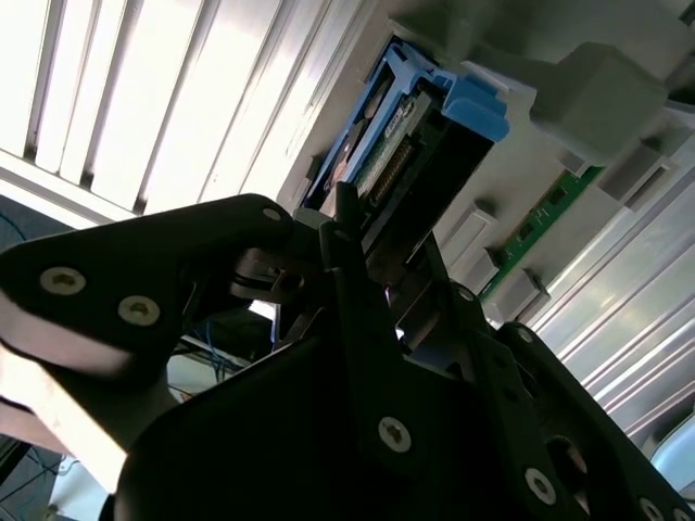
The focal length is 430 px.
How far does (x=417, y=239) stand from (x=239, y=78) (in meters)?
0.192

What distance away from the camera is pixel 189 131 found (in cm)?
28.5

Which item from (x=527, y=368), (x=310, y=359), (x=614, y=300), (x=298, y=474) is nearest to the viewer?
(x=298, y=474)

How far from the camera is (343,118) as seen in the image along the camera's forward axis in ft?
0.879

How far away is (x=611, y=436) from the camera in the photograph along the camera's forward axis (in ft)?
0.310

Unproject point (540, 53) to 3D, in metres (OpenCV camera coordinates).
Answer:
(0.111, -0.118, 0.245)

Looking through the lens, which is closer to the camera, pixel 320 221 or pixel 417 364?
pixel 417 364

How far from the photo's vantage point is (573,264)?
0.318 m

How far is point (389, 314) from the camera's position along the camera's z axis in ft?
0.305

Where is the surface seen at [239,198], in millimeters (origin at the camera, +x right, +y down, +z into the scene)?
(-28, -15, 111)

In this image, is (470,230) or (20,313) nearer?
(20,313)

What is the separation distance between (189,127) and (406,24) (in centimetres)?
15.2

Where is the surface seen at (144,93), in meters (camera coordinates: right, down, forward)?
(-0.130, -0.106, 0.274)

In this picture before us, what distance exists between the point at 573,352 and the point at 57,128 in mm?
429

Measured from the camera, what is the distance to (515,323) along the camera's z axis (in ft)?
0.410

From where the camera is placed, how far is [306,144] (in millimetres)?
280

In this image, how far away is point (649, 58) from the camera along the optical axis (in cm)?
24.2

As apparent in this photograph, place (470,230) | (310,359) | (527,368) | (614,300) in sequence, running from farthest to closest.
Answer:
(614,300), (470,230), (527,368), (310,359)

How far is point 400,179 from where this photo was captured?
129 mm

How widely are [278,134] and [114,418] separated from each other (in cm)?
24.3

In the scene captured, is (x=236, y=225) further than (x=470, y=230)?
No

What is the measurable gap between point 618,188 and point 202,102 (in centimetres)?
26.9

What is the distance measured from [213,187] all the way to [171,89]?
0.223 ft
